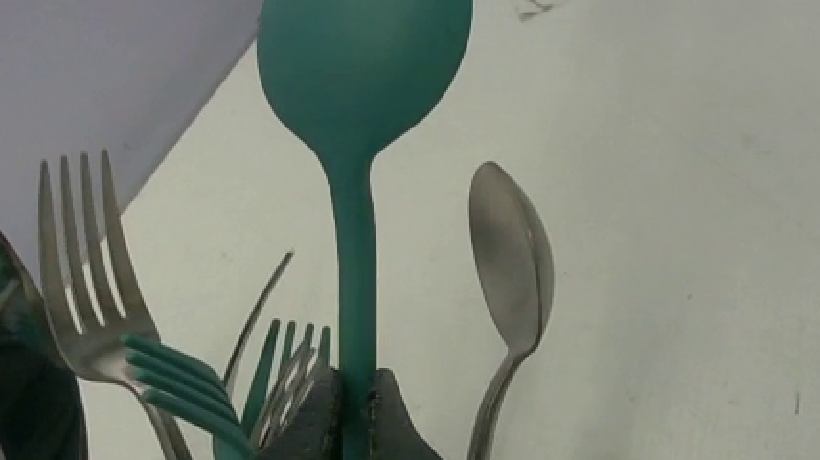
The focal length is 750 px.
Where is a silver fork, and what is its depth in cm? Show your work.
Location: (91, 332)
Edges: (59, 349), (153, 322)
Apparent span = √((153 - 59)² + (349 - 322)²) = 98 px
True span ≈ 2.4 cm
Distance = focal length · true span / apparent span = 750 · 2.4 / 98 = 18.4 cm
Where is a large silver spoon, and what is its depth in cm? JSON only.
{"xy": [512, 250], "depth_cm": 19.8}
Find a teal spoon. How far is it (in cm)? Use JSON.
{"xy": [368, 4], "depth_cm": 12.9}
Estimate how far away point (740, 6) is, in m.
0.437
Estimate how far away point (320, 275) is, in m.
0.410
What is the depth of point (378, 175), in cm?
45.4
